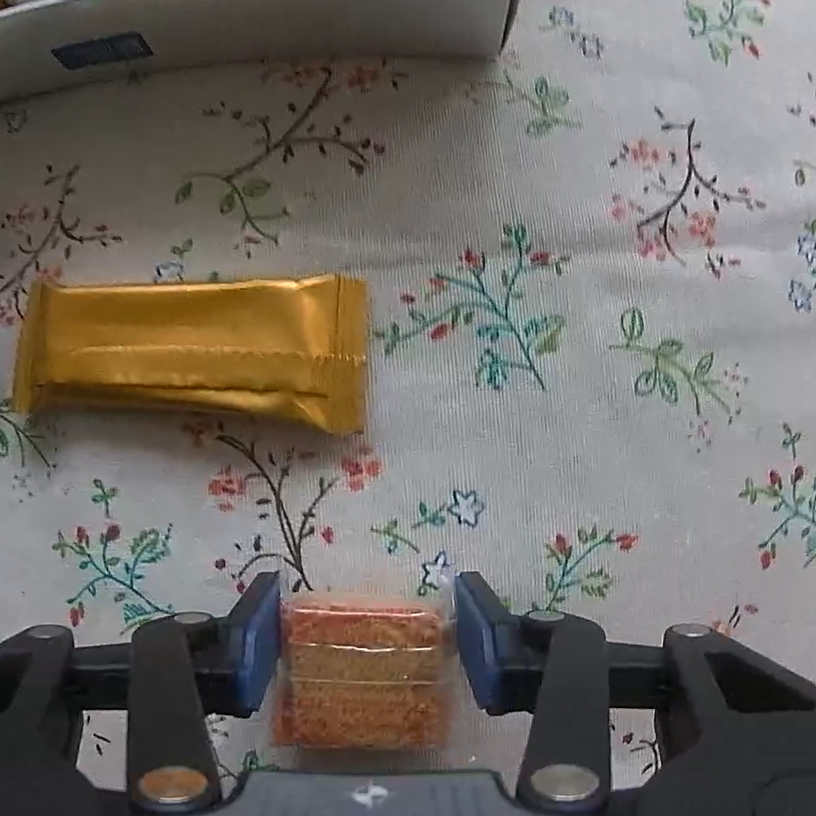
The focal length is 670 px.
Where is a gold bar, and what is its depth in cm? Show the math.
Pixel: (195, 357)
Edge pixels: (189, 410), (198, 282)
Apparent span = sqrt((198 - 189)^2 + (410 - 282)^2) = 128 px
Actual span: about 3.4 cm
Depth = focal length * actual span / apparent span = 670 * 3.4 / 128 = 17.8 cm
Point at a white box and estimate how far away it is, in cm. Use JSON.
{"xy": [160, 45], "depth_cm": 17.3}
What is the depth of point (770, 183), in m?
0.179
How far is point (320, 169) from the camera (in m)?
0.184
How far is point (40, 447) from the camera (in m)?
0.184
